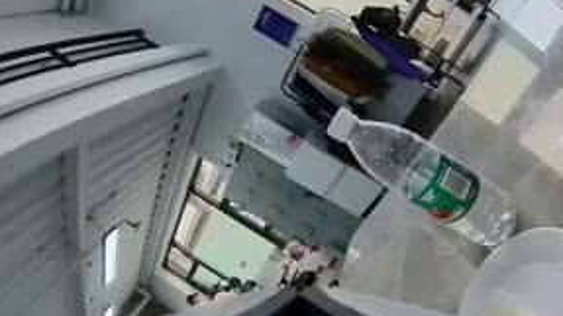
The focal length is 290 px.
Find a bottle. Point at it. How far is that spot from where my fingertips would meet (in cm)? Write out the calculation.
Where the fingertips would meet: at (280, 281), depth ≈ 10.7 cm
Bottle: at (399, 159), depth ≈ 31.5 cm
Ahead = object depth - fingertip depth = 31.5 - 10.7 = 20.8 cm
Right of the fingertips ≈ 11.7 cm
Down from the fingertips ≈ -3.4 cm
Distance = sqrt(ahead^2 + right^2 + down^2) = sqrt(20.8^2 + 11.7^2 + (-3.4)^2) = 24.1 cm
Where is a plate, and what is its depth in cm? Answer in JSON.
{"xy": [542, 285], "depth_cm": 22.4}
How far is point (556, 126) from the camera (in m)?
0.315
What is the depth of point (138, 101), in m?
2.525
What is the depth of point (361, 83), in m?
2.981
